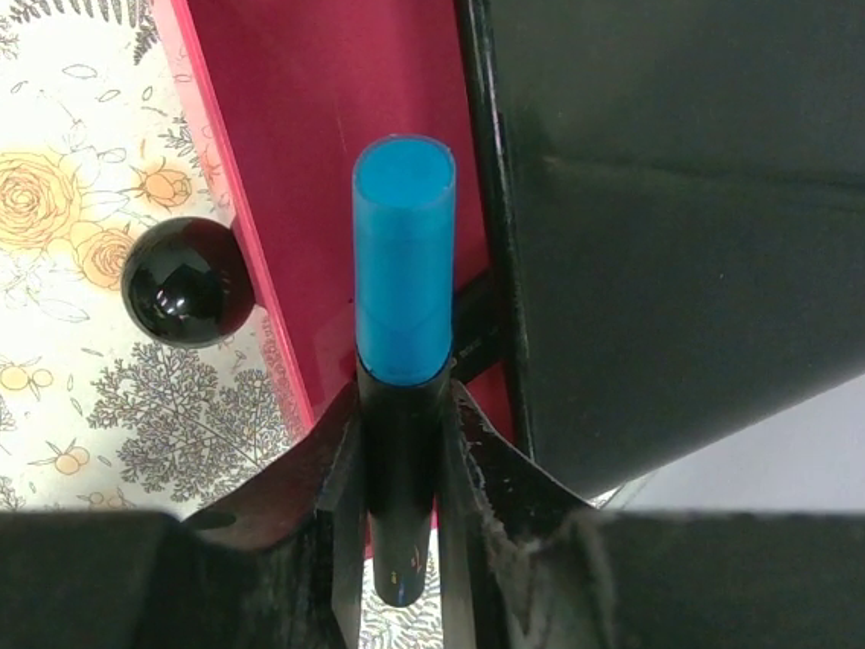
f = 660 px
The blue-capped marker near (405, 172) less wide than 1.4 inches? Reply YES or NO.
YES
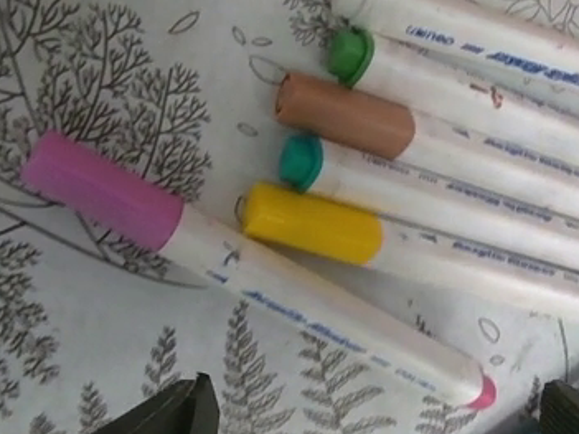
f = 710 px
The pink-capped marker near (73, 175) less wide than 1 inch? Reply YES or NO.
YES
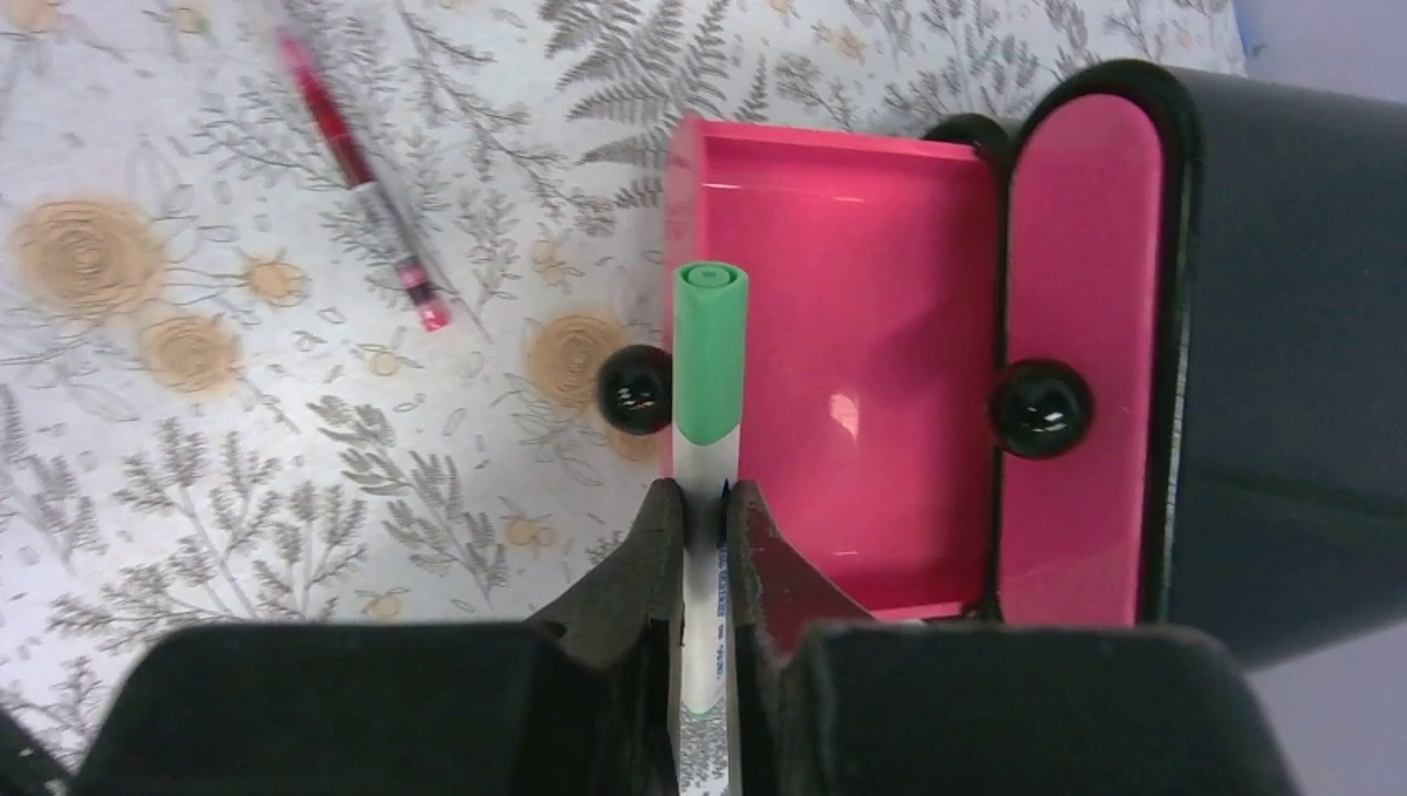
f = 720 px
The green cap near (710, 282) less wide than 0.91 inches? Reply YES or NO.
YES
